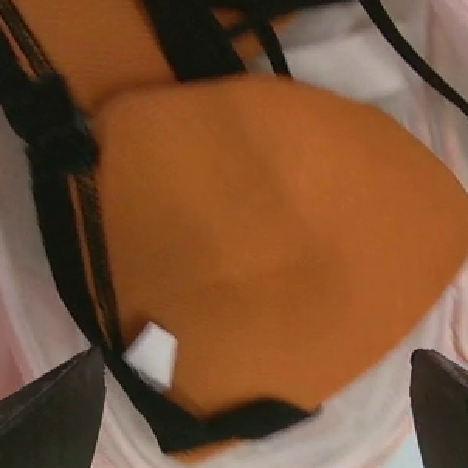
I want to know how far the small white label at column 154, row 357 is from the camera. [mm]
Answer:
192 millimeters.
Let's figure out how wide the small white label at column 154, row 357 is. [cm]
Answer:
1.6 centimeters.
